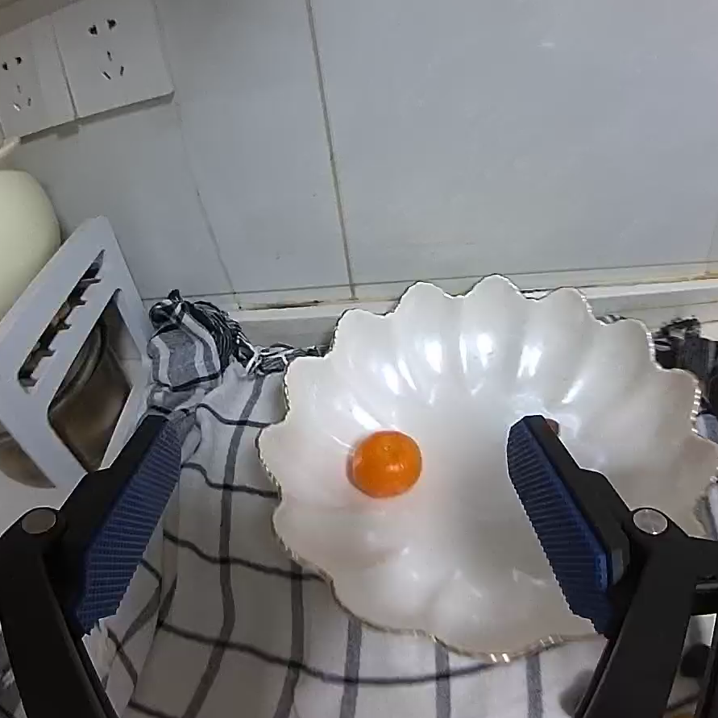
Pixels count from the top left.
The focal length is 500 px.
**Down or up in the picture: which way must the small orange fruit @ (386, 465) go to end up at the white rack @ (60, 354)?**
up

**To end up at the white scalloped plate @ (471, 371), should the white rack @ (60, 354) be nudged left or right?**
right

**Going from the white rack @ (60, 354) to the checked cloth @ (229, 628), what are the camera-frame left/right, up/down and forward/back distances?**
right: 11.9 cm, down: 16.5 cm, back: 4.4 cm

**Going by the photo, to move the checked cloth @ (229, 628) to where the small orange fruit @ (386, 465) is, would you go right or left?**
right

